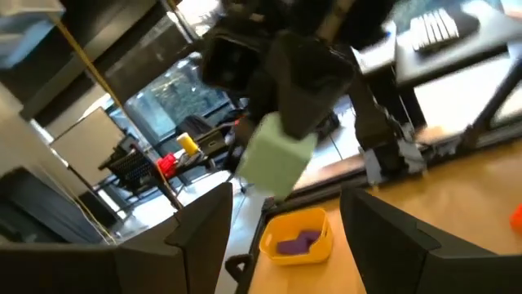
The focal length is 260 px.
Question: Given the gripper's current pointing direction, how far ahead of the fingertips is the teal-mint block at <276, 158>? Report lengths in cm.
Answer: 4.0cm

